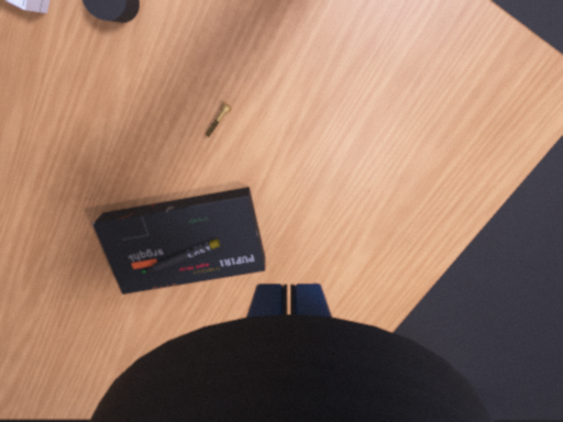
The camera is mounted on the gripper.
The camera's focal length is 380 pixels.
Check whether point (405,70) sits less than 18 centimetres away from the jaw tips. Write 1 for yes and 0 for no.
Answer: 0
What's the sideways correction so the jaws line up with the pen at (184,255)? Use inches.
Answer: 5 inches to the left
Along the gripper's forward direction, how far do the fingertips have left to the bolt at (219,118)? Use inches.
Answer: 12 inches
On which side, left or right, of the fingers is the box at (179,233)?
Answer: left
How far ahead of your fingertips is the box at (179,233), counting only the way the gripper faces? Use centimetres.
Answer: 27 centimetres
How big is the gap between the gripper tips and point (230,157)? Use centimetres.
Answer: 31 centimetres
